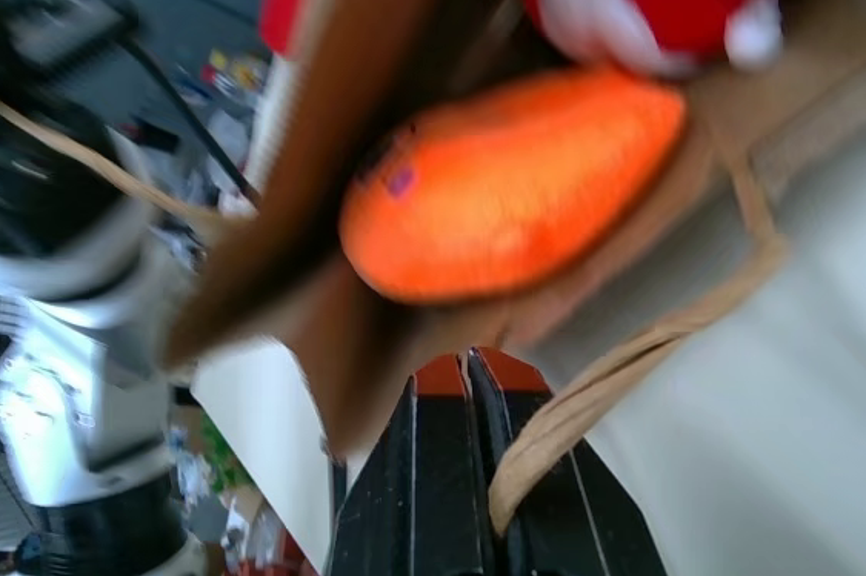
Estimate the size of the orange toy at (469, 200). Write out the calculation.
True size ~ 9.6 cm
Opposite edges: (341, 242), (677, 134)
Size in pixels = sqrt((677 - 341)**2 + (242 - 134)**2) = 353 px
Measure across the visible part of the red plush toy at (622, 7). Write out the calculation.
True size ~ 6.3 cm
Opposite edges: (528, 7), (777, 7)
Size in pixels = 777 - 528 = 249 px
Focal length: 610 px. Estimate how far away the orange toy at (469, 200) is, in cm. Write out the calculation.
Depth = focal length * true size / size in pixels = 610 * 9.6 / 353 = 16.6 cm
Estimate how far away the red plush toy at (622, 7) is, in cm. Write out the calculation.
Depth = focal length * true size / size in pixels = 610 * 6.3 / 249 = 15.4 cm
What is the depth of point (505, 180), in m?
0.160
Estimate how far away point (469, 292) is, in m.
0.173
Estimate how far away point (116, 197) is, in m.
0.186
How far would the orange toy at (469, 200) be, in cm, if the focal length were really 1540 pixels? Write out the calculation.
Depth = focal length * true size / size in pixels = 1540 * 9.6 / 353 = 41.9 cm
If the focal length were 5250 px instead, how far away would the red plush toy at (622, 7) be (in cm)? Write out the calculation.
Depth = focal length * true size / size in pixels = 5250 * 6.3 / 249 = 132.8 cm
